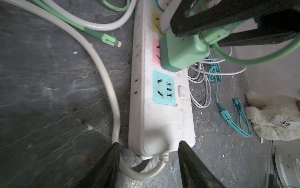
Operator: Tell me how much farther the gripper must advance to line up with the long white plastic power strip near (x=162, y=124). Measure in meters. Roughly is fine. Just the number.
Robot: 0.02
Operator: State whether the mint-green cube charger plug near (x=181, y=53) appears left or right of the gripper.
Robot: right
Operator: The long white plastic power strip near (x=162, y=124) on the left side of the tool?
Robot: no
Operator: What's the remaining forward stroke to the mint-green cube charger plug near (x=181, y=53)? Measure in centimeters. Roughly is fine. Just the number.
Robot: 4
